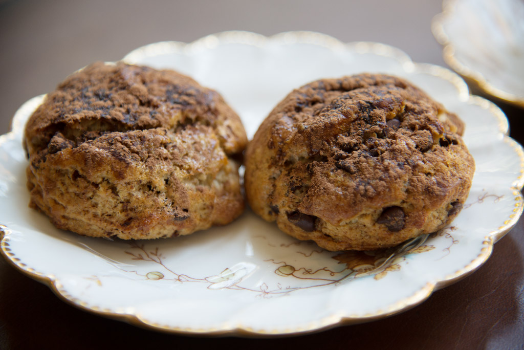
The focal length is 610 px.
1. Determine whether the chocolate chip scone seen at (357,163) is positioned at a distance of less than 10 inches from the camera.
yes
2. From where this photo was taken, how far away is the surface at (70,175)? Reply in plain English.
The surface at (70,175) sits about 7.8 inches away.
3. how far away is the surface at (230,246) from the camera in this shot
Reply in plain English.
Approximately 8.4 inches.
4. Find the distance between the surface at (384,208) and the camera. Reply in plain English.
Close to 7.6 inches.
